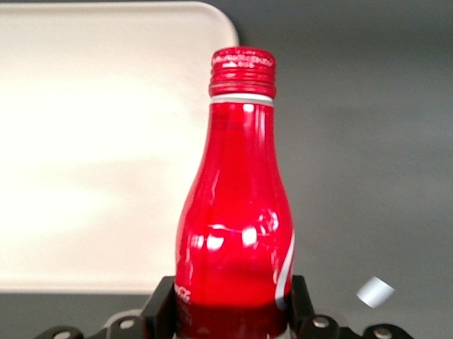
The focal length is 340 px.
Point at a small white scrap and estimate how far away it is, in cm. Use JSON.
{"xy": [373, 291], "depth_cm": 34.7}
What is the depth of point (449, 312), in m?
0.352
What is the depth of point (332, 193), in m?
0.328
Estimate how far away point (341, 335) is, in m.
0.107
